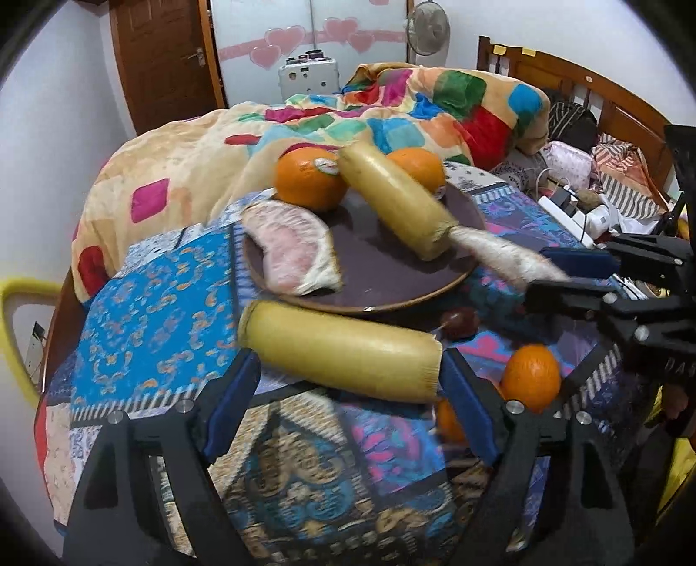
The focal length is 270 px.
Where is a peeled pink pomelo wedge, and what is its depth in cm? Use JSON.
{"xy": [300, 264], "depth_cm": 16.1}
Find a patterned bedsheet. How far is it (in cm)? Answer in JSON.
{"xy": [322, 476], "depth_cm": 10.3}
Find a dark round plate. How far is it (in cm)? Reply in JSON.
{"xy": [383, 276], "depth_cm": 17.6}
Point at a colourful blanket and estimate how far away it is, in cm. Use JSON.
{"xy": [177, 175], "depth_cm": 39.6}
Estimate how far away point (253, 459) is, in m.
0.11
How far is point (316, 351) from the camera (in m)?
0.12
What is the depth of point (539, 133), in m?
0.51
